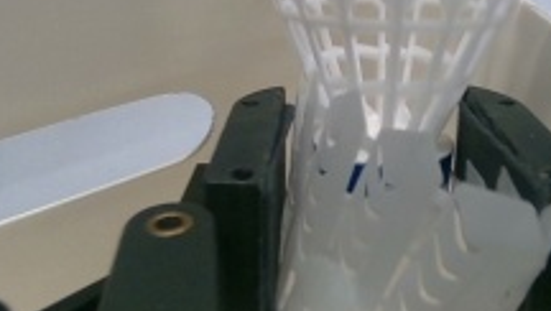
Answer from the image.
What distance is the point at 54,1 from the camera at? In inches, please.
4.1 in.
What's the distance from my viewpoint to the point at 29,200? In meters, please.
0.245 m.
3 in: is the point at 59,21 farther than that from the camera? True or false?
True.
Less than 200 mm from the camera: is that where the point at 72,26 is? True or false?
True.
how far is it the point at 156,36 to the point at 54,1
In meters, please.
0.022 m.
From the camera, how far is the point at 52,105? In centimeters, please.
11.8 cm.
